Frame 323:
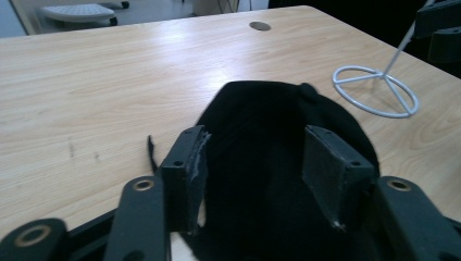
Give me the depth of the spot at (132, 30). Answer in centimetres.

43.5 cm.

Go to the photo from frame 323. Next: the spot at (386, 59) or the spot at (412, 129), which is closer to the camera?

The spot at (412, 129).

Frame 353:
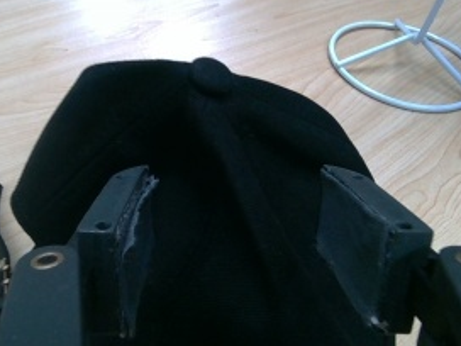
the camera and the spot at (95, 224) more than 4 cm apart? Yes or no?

Yes.

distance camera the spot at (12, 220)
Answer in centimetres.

20.5 cm.

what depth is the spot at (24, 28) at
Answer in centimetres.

33.2 cm.

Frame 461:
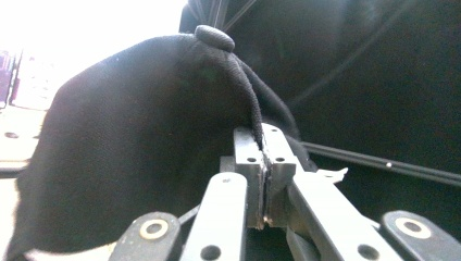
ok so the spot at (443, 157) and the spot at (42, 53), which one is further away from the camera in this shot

The spot at (42, 53).

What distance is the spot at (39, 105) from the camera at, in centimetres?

158.2 cm.

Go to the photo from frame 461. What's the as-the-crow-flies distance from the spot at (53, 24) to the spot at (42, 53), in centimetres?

21.3 cm.

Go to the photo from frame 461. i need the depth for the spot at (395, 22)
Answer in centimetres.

101.5 cm.

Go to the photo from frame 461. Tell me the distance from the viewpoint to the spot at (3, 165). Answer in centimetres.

100.8 cm.

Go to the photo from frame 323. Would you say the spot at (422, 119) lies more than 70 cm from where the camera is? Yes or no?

No.

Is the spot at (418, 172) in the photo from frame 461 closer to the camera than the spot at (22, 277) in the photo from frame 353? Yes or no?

No.

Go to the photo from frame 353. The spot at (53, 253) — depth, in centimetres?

6.5 cm.

